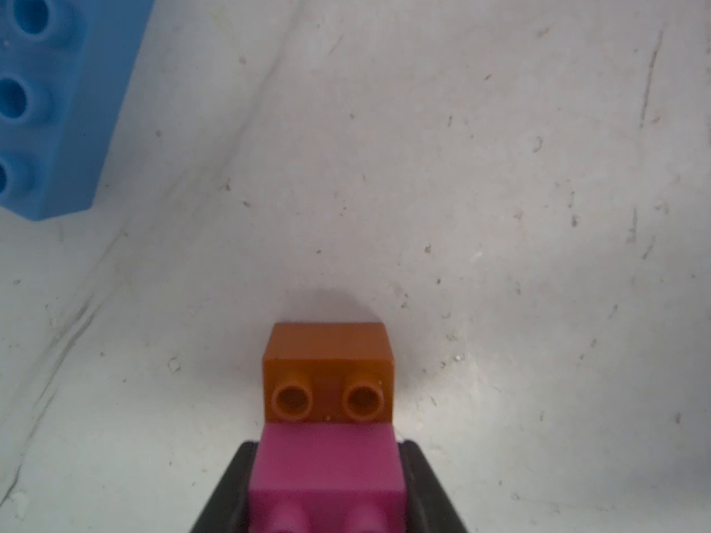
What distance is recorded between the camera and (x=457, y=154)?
0.098 m

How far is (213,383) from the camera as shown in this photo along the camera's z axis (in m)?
0.114

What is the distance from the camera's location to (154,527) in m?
0.128

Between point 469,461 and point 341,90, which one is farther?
point 469,461

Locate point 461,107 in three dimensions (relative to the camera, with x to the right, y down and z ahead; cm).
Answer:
(2.6, -3.7, 9.5)

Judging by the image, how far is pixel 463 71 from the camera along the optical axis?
0.093 meters

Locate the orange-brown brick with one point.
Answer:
[329, 377]

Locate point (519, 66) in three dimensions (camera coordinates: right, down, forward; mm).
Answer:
(39, -45, 93)

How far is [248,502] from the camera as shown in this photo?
76 millimetres

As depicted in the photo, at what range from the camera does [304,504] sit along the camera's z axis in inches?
3.01

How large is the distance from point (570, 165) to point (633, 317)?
1.74 inches

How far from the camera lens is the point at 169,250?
103mm

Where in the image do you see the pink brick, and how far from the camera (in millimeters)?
(326, 480), 78 millimeters

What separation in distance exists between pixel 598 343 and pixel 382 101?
0.283 ft

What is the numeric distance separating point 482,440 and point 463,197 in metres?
0.070

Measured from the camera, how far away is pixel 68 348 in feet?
0.362

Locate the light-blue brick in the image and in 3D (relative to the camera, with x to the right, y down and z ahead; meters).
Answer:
(25, 65), at (-0.068, -0.039, 0.073)

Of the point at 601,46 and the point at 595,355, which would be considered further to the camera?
the point at 595,355
